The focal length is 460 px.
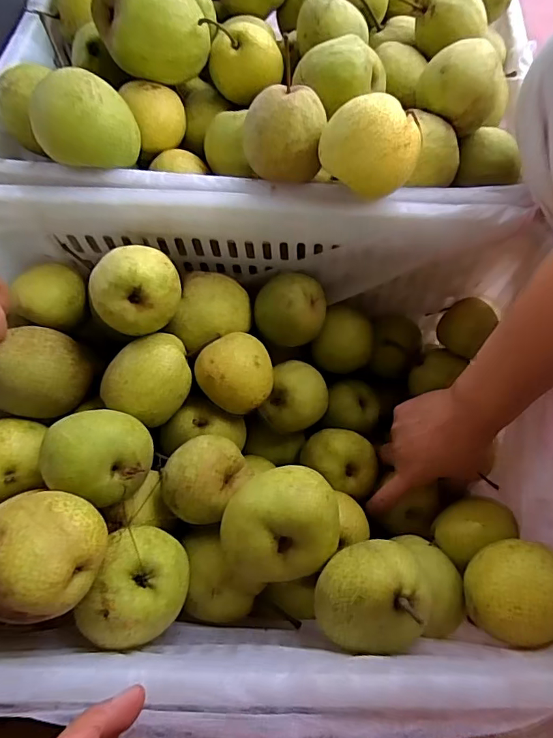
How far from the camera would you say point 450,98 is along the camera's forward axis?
0.383 m

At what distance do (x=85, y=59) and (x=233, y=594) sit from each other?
0.510 metres

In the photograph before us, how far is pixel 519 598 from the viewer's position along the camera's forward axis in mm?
306

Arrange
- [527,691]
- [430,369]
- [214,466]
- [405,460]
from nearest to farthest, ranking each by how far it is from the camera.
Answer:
[527,691] < [214,466] < [405,460] < [430,369]

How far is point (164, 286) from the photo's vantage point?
38.5cm

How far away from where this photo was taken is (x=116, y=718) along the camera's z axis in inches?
7.65

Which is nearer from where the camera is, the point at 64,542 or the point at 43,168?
the point at 64,542

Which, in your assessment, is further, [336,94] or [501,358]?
[336,94]

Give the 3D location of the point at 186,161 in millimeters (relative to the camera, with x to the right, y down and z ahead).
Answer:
(-82, -196, 451)

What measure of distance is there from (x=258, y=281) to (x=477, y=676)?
0.376 meters

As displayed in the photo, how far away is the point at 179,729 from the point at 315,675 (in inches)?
2.94

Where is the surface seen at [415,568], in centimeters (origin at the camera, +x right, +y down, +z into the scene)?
(9.1, 12.9, 29.2)

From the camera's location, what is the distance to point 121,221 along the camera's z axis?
42.7 centimetres

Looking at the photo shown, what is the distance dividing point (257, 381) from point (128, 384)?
10.5 cm

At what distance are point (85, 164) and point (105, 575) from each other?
32.0cm

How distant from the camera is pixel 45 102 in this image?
376 mm

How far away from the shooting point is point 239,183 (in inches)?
16.04

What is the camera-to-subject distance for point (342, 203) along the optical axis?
15.62 inches

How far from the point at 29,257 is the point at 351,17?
0.389m

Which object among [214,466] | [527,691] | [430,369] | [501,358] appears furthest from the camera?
[430,369]

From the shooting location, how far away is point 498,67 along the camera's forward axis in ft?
1.244

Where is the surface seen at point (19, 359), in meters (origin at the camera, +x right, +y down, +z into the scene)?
(-0.206, -0.008, 0.401)

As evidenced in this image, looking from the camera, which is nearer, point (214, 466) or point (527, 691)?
point (527, 691)
